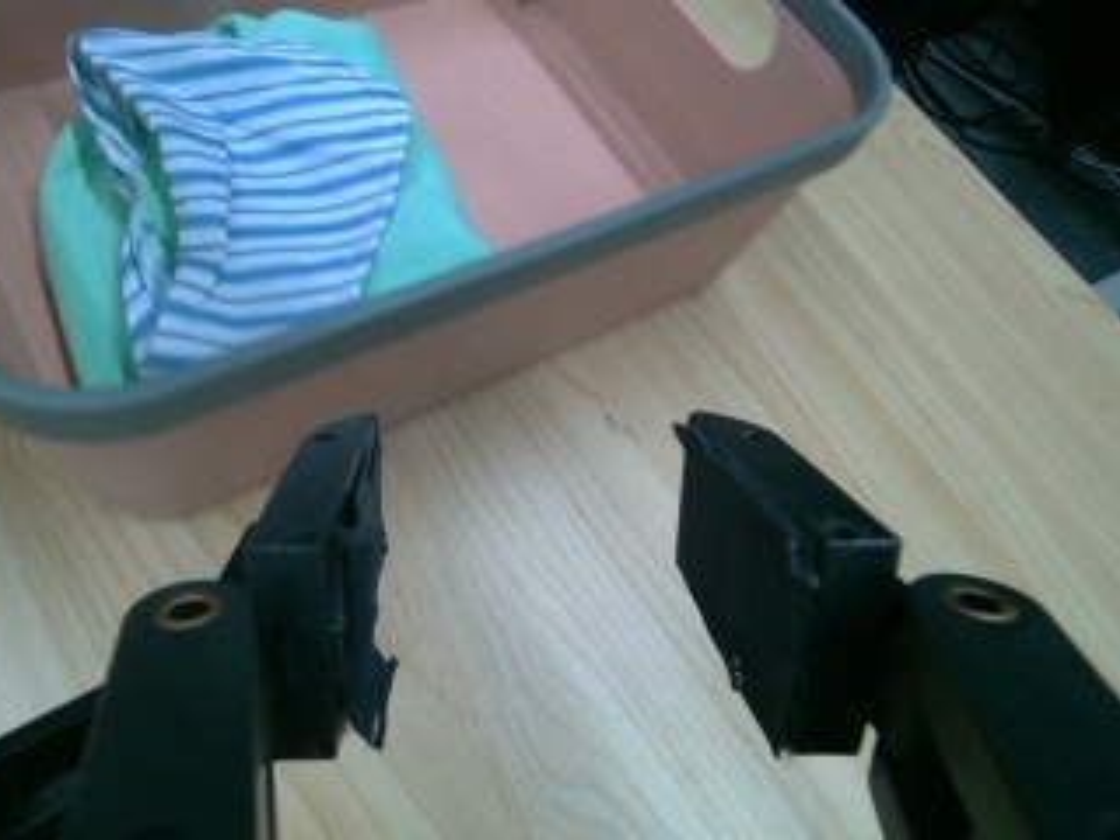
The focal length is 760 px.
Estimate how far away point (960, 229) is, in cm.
33.8
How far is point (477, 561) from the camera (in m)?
0.231
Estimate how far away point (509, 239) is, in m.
0.281
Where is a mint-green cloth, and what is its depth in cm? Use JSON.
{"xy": [428, 239], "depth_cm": 24.0}
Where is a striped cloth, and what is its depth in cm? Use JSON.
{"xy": [250, 131], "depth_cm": 24.8}
